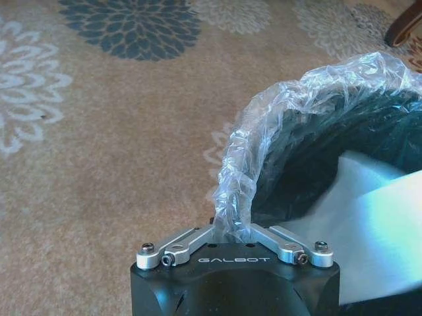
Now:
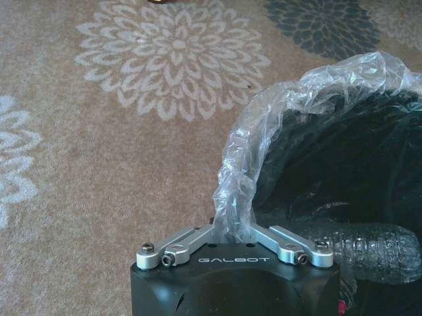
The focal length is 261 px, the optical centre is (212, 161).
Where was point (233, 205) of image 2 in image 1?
moved
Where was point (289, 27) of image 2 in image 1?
[95, 33]
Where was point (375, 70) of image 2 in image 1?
moved
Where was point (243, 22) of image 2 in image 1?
[32, 37]
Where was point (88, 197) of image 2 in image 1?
out of view
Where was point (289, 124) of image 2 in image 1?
moved
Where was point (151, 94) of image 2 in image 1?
out of view
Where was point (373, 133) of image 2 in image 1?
moved
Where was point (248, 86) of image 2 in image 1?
[43, 116]
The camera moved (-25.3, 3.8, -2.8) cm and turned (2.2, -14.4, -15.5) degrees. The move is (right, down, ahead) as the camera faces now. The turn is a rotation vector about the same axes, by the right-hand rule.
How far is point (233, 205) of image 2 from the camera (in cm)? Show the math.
Same point in image 1: it moved, so can't triangulate
Depth ≈ 15.8 cm
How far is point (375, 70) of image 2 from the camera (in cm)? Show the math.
Same point in image 1: it moved, so can't triangulate
Depth ≈ 18.8 cm
